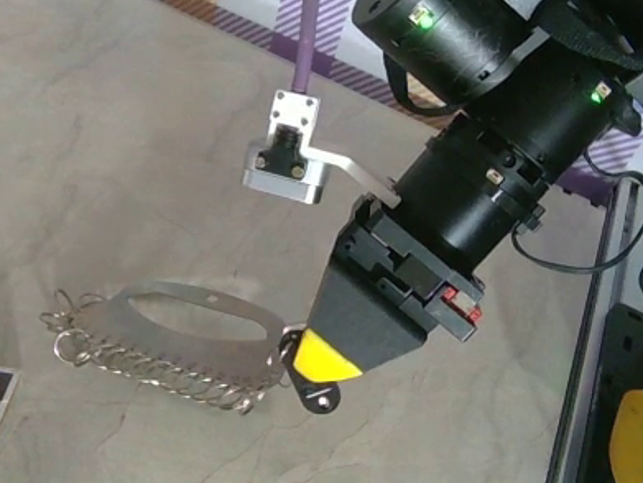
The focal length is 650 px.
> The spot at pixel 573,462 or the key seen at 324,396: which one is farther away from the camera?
the spot at pixel 573,462
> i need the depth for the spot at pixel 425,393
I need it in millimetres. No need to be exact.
roughly 450 millimeters
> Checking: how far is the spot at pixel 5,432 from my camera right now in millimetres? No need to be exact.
roughly 357 millimeters
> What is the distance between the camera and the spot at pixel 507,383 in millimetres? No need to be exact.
roughly 474 millimeters
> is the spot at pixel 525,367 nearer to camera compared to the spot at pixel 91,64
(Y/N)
Y
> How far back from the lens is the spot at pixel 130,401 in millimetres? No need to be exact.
roughly 391 millimeters
